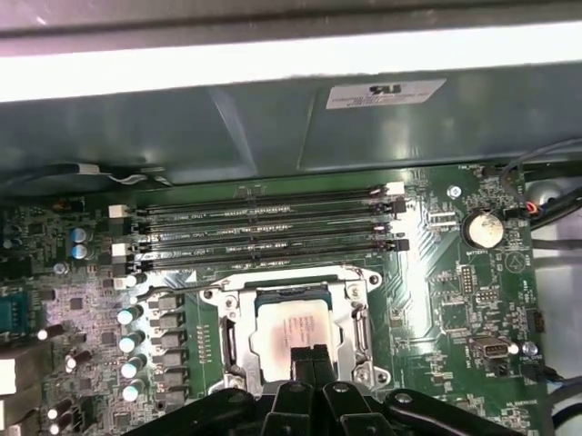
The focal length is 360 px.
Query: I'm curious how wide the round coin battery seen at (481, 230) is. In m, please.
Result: roughly 0.02 m
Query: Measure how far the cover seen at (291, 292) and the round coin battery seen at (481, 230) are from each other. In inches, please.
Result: 4 in
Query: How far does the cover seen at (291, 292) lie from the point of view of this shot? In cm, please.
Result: About 20 cm.
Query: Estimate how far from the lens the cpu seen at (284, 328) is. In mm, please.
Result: About 196 mm from the camera.
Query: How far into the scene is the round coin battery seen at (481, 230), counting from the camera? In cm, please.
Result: 20 cm.
